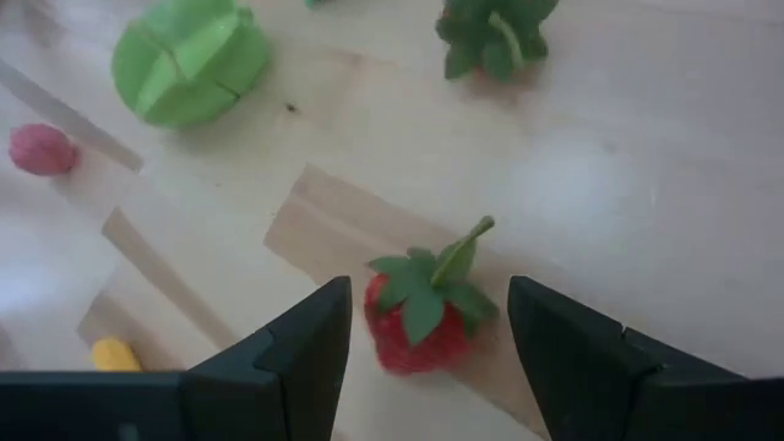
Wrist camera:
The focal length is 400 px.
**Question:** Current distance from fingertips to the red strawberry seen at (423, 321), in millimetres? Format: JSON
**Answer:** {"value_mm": 17}

